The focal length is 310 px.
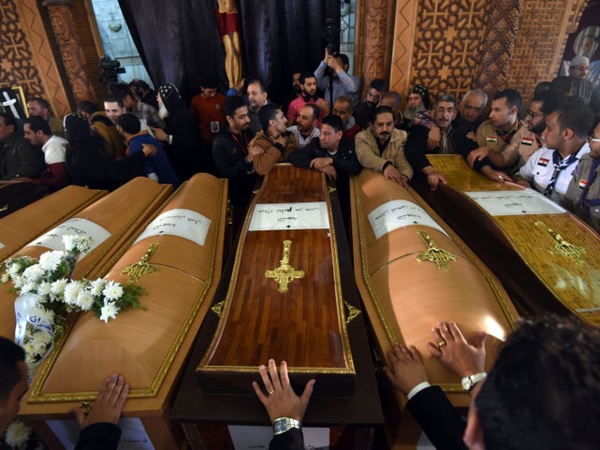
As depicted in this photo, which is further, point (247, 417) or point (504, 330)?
point (504, 330)

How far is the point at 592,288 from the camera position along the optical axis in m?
1.60

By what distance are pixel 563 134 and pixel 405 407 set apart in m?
2.22

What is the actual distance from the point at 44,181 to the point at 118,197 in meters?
1.15

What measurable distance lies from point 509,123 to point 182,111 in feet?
11.8

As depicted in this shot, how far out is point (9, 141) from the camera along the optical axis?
3303 millimetres

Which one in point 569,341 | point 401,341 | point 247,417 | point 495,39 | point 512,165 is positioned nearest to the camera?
point 569,341

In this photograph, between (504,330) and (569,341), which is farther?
(504,330)

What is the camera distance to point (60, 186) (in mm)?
3306

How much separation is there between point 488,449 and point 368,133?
2.86m

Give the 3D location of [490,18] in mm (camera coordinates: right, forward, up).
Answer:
(2403, 4014, 2622)

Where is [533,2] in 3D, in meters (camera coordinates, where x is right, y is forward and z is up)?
(2.99, 4.08, 2.86)

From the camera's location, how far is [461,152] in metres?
3.35

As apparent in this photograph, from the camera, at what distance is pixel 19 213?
2444 mm

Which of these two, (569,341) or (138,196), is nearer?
(569,341)

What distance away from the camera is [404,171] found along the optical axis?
2.96 m

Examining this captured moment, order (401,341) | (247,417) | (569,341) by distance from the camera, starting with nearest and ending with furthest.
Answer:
(569,341) < (247,417) < (401,341)

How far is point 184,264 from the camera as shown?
75.5 inches

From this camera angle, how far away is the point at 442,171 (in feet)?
9.49

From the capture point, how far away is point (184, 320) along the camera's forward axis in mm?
1596

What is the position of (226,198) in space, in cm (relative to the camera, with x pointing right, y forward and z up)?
(-69, 286, 24)

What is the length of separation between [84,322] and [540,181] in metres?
3.22

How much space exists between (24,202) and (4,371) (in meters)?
2.68
